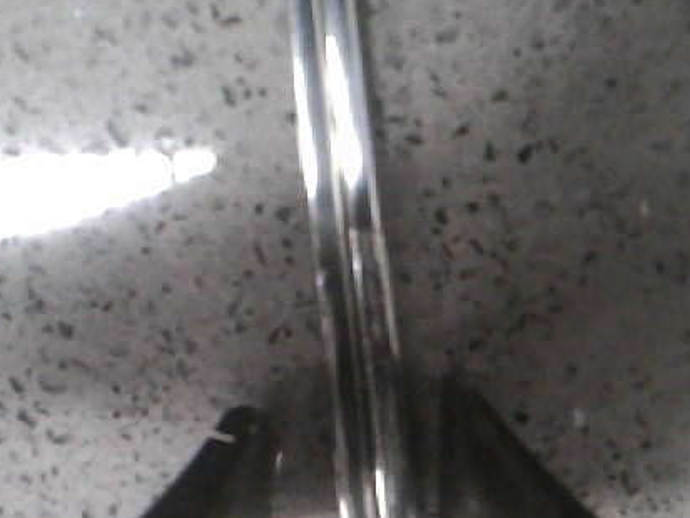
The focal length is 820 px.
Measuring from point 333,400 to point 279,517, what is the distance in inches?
0.89

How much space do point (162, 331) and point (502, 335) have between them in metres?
0.05

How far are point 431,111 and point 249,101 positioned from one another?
2.5 cm

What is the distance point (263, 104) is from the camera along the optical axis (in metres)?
0.11

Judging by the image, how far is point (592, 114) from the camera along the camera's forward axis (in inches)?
4.43

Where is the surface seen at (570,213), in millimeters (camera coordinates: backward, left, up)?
(-117, -32, 7)

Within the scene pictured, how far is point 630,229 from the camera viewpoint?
118 mm

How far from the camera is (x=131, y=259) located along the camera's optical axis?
117 millimetres

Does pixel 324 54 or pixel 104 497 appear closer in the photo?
pixel 324 54

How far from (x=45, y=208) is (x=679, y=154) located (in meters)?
0.09

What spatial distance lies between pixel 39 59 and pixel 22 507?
6.9cm

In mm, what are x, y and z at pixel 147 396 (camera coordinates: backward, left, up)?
(-125, 30, -21)

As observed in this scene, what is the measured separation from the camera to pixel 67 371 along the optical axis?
0.12 meters

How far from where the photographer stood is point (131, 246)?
0.12 meters

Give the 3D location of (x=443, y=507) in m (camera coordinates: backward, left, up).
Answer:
(-0.115, -0.014, -0.034)

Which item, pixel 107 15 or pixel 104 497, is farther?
pixel 104 497

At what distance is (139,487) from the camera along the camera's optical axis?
130 mm

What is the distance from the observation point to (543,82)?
0.364 feet

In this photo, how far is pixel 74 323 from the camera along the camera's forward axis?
0.12 m

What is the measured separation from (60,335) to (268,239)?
1.33 inches
